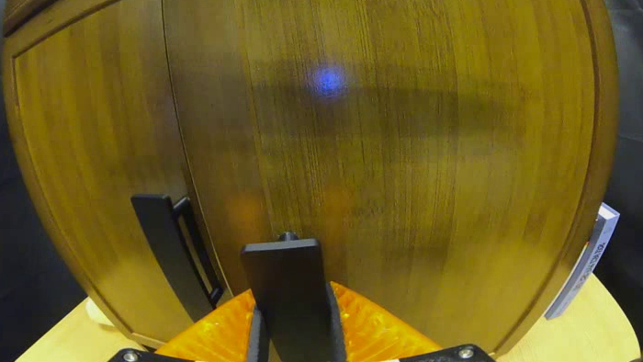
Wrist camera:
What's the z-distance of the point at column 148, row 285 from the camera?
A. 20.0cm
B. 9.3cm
A.
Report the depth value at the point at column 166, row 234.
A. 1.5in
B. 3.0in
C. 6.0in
C.
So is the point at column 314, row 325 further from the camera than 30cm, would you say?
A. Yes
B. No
B.
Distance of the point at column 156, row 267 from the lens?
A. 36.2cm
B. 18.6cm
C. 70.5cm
B.
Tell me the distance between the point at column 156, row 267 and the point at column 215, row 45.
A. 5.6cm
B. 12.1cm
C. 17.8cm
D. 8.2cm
C.
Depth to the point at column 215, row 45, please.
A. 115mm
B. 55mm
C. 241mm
A.
